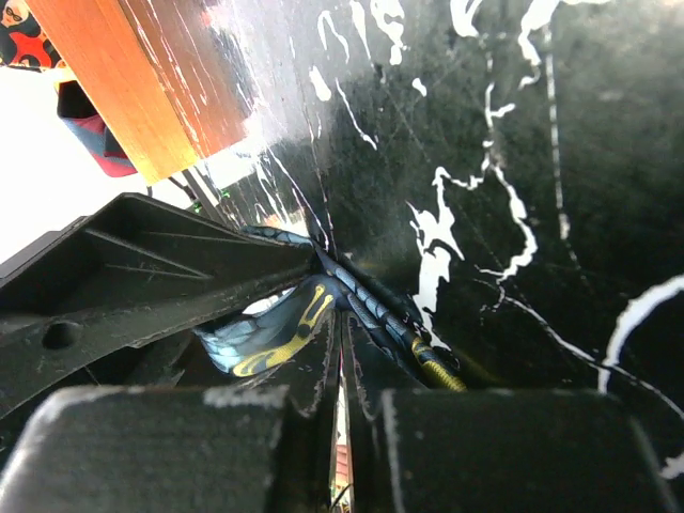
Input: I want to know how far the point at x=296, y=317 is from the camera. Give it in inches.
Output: approximately 5.6 in
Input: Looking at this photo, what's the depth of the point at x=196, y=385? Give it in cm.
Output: approximately 16.1 cm
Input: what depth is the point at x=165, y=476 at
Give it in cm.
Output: approximately 3.1 cm
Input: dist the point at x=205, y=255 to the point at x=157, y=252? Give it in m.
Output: approximately 0.017 m
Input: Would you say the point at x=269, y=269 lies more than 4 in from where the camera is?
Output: yes
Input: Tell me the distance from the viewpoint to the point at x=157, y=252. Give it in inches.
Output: approximately 5.8 in
